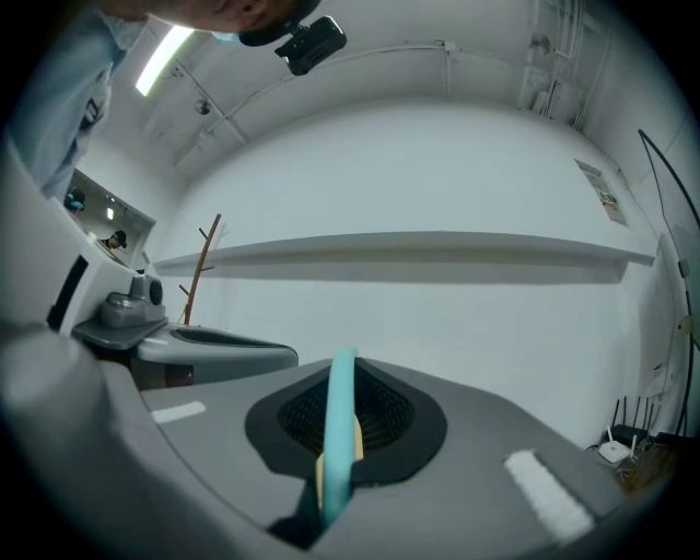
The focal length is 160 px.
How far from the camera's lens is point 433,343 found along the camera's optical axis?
56.0cm

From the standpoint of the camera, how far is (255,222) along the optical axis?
0.885 metres

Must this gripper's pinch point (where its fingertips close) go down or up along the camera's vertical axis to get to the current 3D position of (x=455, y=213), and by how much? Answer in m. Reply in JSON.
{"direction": "up", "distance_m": 0.298}

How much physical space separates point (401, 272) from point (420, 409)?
0.667 m

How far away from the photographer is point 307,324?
738 mm

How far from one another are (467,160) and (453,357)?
89.5cm

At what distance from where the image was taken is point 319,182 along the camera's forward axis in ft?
2.698

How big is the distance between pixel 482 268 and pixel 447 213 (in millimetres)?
278

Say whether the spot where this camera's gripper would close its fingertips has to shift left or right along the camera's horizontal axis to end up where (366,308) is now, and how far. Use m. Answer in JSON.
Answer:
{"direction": "right", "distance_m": 0.075}

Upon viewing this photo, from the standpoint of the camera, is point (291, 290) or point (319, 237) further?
point (291, 290)

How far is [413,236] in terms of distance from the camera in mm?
604

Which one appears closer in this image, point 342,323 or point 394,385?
point 394,385

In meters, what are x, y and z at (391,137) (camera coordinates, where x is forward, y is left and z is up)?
(0.804, -0.243, 0.854)

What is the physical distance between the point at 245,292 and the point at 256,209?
0.536 m

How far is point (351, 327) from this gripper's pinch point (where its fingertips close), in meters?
0.588

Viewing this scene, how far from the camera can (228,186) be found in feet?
4.281

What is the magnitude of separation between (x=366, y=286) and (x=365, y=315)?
0.128 m

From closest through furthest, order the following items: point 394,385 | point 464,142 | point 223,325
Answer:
point 394,385, point 464,142, point 223,325

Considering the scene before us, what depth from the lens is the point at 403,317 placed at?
2.056 feet

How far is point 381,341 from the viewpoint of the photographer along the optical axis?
0.621m

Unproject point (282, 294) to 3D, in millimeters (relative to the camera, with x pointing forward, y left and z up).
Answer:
(837, 361, -87)

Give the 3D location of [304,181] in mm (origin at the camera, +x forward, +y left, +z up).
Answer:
(872, 272, 574)

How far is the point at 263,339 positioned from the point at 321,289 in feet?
1.386

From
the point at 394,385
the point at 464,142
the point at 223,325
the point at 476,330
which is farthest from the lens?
the point at 223,325

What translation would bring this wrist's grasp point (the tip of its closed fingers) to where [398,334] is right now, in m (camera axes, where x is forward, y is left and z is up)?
(0.505, -0.194, -0.165)

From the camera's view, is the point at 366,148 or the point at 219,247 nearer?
the point at 366,148

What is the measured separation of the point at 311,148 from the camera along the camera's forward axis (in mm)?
1016
